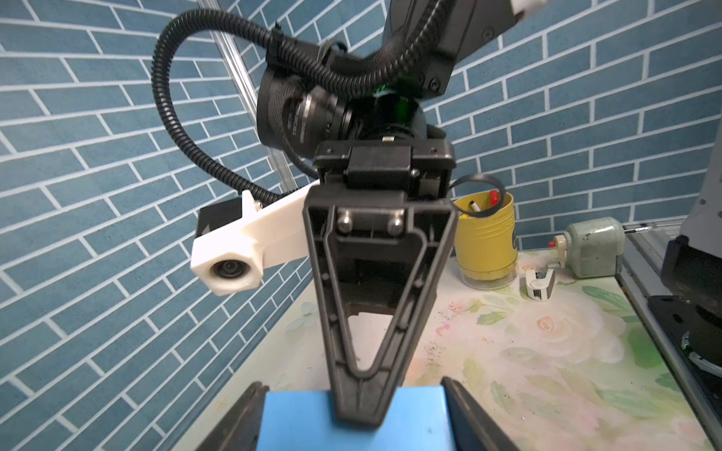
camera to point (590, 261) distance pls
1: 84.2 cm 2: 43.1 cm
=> 2: 43.1 cm
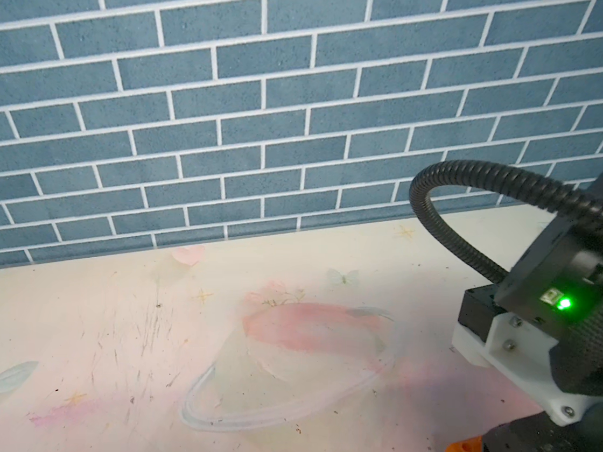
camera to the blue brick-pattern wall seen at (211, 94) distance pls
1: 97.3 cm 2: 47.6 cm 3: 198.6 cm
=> 2: 47.6 cm
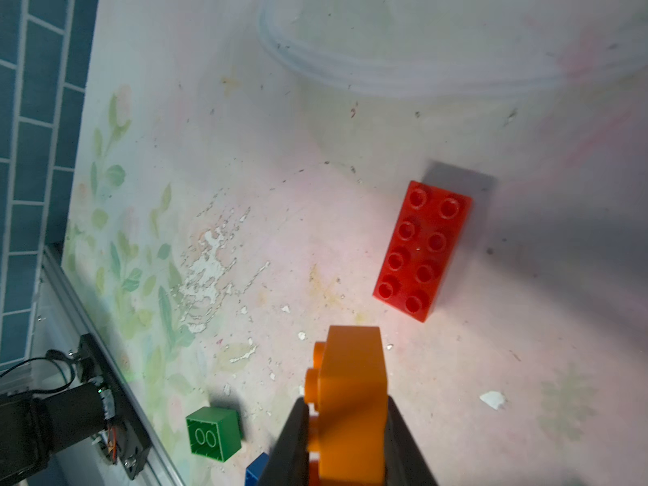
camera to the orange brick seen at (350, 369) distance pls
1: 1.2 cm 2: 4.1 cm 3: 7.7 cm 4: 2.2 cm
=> 3: 7.7 cm
